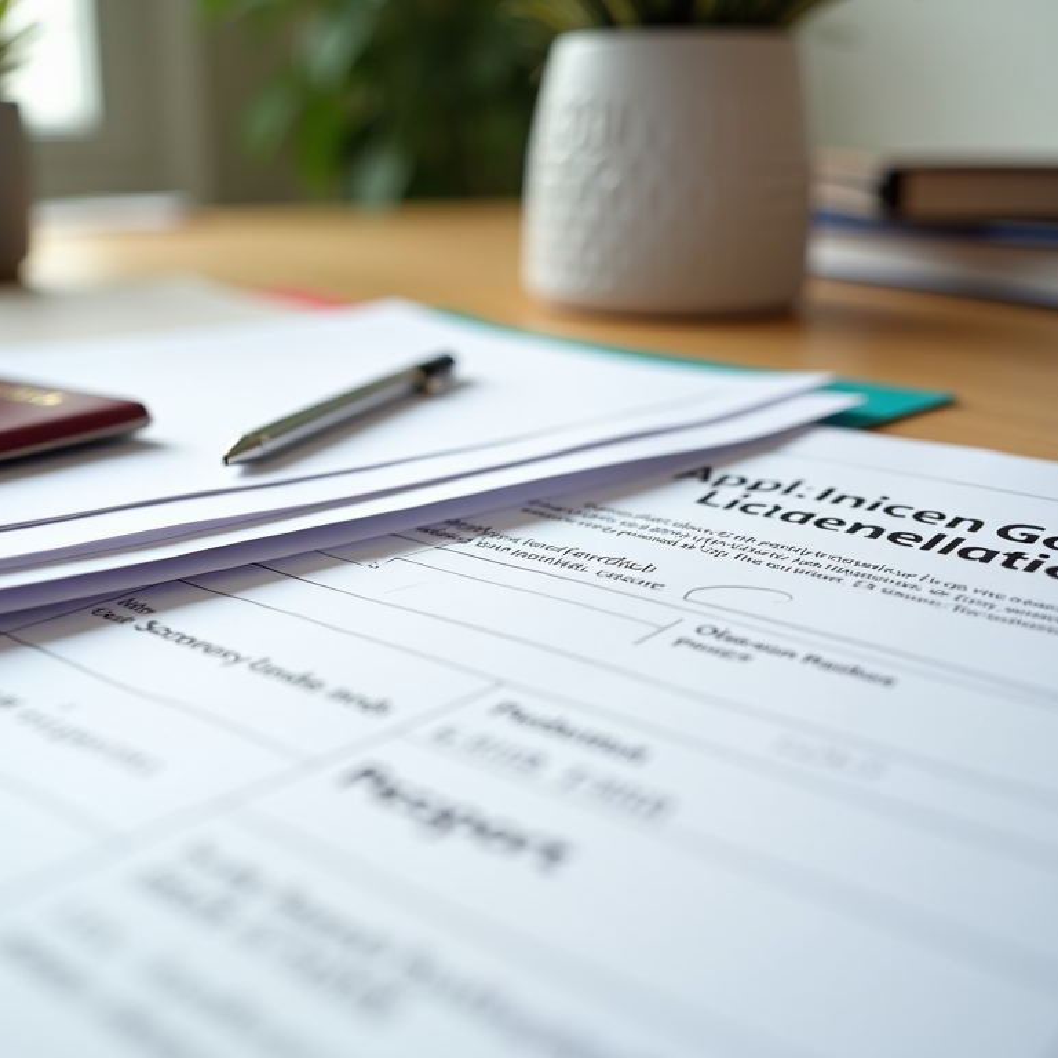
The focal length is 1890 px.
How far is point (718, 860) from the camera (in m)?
0.479
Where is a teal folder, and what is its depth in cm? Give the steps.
Position in the image: (857, 419)
Edge pixels: (442, 309), (949, 402)
Apparent span = √((949 − 442)² + (402 − 309)²) = 515 px
True span ≈ 20.6 cm
Distance = focal length × true span / apparent span = 1890 × 20.6 / 515 = 75.6 cm
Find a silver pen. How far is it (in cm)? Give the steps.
Position in the image: (340, 408)
Edge pixels: (222, 459), (453, 362)
Apparent span = √((453 − 222)² + (459 − 362)²) = 251 px
True span ≈ 9.2 cm
Distance = focal length × true span / apparent span = 1890 × 9.2 / 251 = 69.3 cm
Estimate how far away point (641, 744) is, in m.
0.512
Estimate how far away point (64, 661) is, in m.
0.550
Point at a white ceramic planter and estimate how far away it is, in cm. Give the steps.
Position in the image: (668, 172)
Edge pixels: (586, 307), (752, 32)
Apparent span = √((752 − 586)² + (307 − 32)²) = 321 px
True span ≈ 15.5 cm
Distance = focal length × true span / apparent span = 1890 × 15.5 / 321 = 91.3 cm
